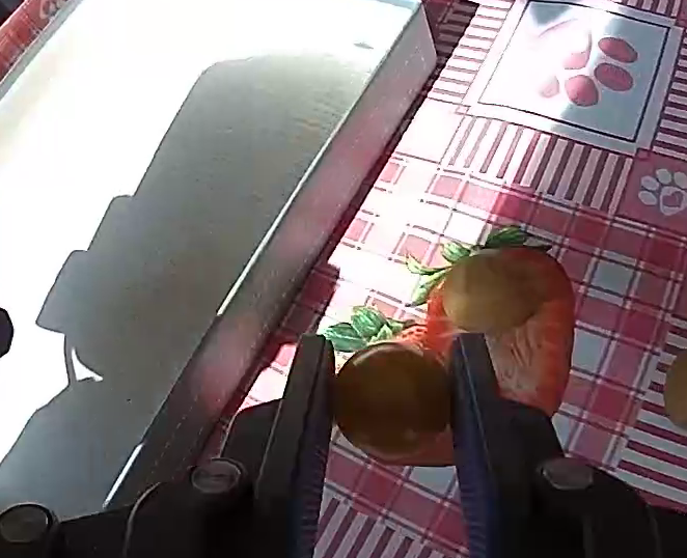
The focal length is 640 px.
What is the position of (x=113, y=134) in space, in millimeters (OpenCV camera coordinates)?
(-114, -68, 294)

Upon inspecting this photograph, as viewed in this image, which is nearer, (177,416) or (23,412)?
(177,416)

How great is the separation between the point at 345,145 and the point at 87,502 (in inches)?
6.40

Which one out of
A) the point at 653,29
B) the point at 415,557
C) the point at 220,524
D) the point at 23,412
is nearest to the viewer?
the point at 220,524

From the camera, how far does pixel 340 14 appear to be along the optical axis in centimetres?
25.2

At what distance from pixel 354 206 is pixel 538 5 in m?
0.119

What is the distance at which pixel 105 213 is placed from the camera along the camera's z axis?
0.895 feet

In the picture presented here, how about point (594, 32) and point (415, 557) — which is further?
point (594, 32)

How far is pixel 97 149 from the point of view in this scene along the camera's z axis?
0.293m

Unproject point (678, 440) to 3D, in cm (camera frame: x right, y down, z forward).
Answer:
(9.5, 4.9, 16.2)

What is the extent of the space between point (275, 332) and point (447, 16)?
0.507ft

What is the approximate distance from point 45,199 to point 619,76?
267 mm

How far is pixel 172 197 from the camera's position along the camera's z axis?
26.3 centimetres

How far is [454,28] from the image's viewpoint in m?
0.256

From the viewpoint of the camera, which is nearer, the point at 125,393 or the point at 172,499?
the point at 172,499

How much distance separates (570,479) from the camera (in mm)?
74

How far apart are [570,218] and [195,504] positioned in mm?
167

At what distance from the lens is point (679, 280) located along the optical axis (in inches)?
7.10

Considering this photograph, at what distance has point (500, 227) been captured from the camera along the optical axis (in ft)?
0.690

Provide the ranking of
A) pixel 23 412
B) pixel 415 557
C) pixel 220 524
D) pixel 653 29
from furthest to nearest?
pixel 23 412 → pixel 653 29 → pixel 415 557 → pixel 220 524

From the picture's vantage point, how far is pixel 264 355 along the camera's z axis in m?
0.221

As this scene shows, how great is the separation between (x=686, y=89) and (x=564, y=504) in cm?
19.3

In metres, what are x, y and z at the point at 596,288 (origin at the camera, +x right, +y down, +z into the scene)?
(0.079, 0.004, 0.190)
